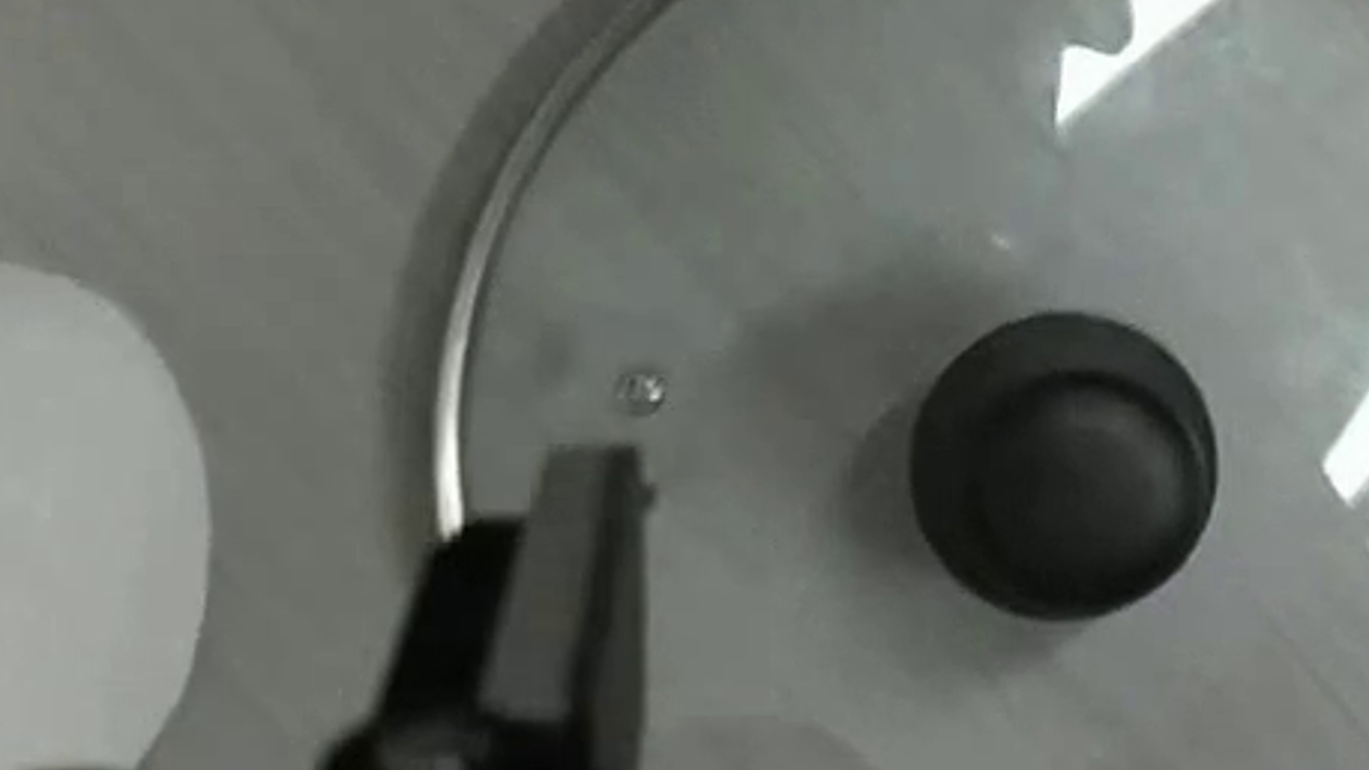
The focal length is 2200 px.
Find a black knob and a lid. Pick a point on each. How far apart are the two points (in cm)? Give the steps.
Black knob: pixel (1064, 438), depth ≈ 40.1 cm
Lid: pixel (1049, 244), depth ≈ 45.3 cm
Offset in the image plane ≈ 3.7 cm
Depth offset = 45.3 − 40.1 = 5.2 cm
Total distance = √(offset in the image plane² + depth offset²) = √(3.7² + 5.2²) = 6.4 cm
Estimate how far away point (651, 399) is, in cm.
45.4
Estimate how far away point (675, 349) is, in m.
0.45
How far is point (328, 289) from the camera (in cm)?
45.1
